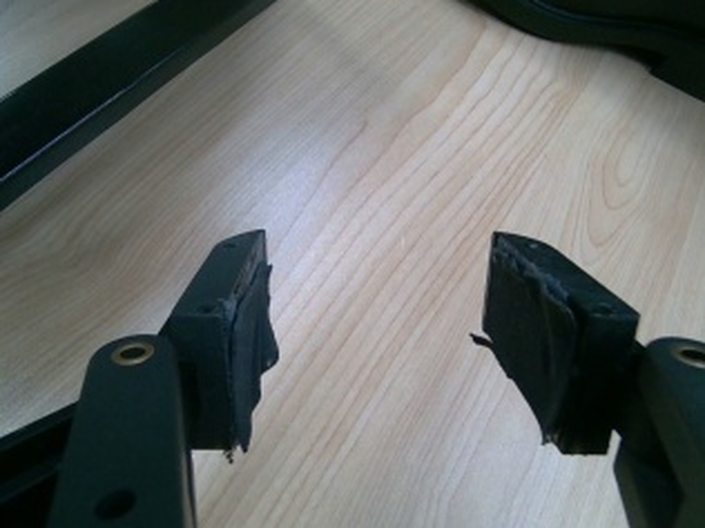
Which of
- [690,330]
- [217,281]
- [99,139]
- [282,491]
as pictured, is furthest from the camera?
[690,330]

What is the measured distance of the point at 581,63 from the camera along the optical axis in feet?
1.04

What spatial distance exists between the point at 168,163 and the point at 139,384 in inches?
6.07

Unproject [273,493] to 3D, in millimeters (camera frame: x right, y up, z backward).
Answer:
(-27, -77, -160)

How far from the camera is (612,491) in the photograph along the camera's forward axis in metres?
0.20

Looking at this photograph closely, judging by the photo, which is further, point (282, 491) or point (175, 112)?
point (175, 112)

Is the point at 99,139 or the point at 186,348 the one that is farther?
the point at 99,139

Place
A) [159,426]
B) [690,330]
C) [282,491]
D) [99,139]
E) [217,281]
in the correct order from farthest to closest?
[690,330] → [99,139] → [282,491] → [217,281] → [159,426]

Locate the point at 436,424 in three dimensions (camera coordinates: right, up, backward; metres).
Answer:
(0.032, -0.062, -0.188)

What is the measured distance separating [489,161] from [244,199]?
13.1 centimetres

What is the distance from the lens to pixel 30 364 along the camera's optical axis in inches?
6.03

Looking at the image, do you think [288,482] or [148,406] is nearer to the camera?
[148,406]

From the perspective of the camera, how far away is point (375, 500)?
169mm

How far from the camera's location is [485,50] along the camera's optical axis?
0.965ft

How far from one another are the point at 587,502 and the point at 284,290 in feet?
0.48

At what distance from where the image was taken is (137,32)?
0.683 ft

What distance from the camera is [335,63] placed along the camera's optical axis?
0.827ft

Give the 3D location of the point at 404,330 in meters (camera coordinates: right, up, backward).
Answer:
(0.021, -0.027, -0.200)

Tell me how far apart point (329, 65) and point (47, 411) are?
0.654 ft

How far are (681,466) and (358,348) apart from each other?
137 millimetres

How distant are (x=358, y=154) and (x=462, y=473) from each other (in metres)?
0.14

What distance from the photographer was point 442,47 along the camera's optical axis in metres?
0.28

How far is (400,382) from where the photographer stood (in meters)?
0.19
